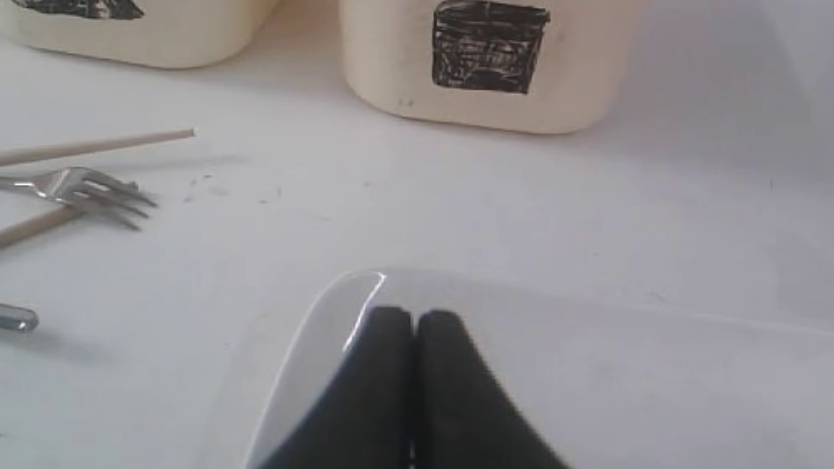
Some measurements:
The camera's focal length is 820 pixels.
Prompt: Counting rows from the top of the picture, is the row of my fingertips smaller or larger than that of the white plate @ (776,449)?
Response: smaller

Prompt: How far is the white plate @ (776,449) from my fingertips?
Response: 24.4 centimeters

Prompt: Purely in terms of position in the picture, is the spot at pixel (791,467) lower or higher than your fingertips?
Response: lower

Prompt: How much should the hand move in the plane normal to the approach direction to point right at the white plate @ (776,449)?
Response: 13.6 centimeters right; 14.2 centimeters down

